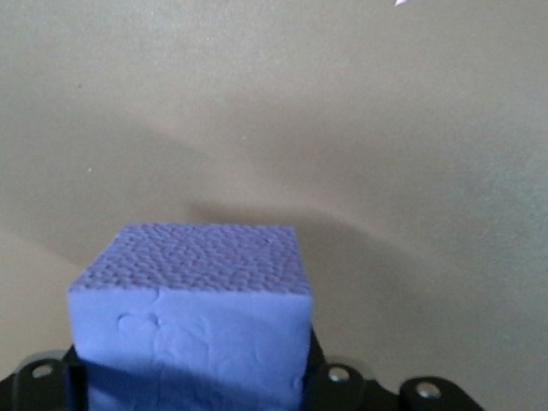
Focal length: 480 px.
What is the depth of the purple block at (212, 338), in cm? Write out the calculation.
True size ≈ 5.7 cm
Endpoints: (73, 338), (308, 338)
Size in the image = 308 − 73 = 235 px
Depth = focal length × true size / size in the image = 480 × 5.7 / 235 = 11.6 cm
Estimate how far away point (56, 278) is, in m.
0.250
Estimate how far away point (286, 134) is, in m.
0.223
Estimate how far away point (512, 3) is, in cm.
20.3
